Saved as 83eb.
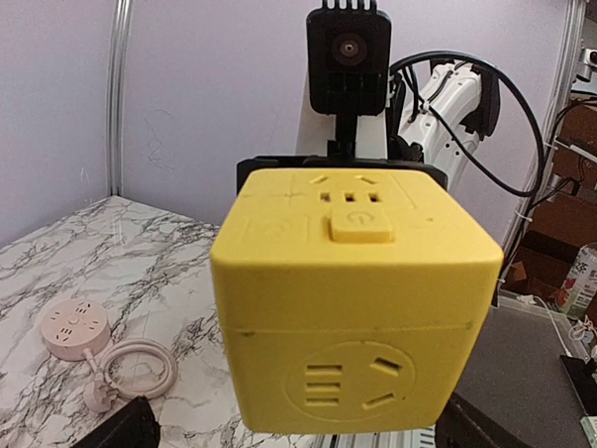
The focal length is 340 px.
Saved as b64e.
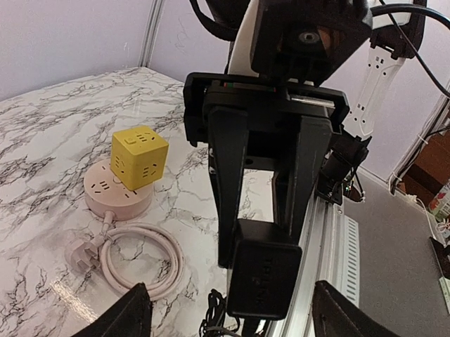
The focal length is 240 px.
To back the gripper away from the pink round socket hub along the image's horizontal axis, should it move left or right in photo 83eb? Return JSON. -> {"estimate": "right"}
